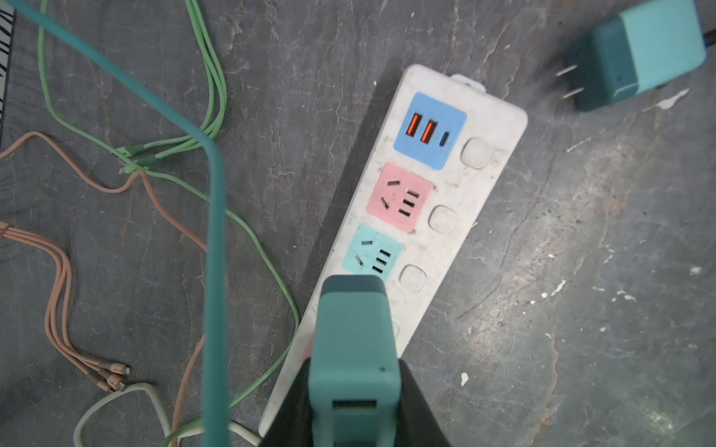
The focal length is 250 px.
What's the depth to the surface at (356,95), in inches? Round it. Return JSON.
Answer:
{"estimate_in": 7}
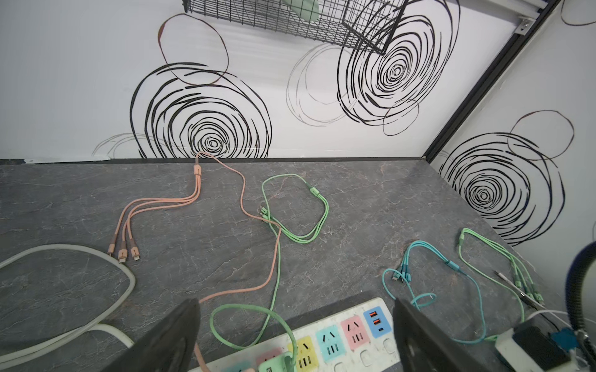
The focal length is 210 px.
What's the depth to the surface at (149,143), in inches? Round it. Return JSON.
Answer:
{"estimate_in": 19}
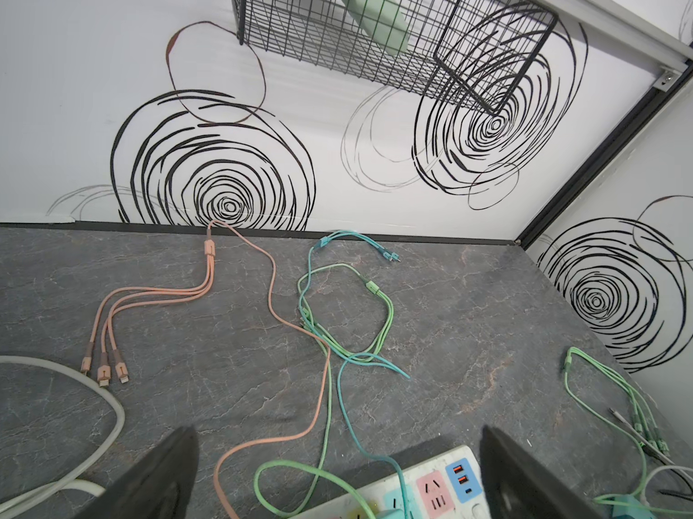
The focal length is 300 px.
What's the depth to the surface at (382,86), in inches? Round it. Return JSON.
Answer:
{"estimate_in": 19}
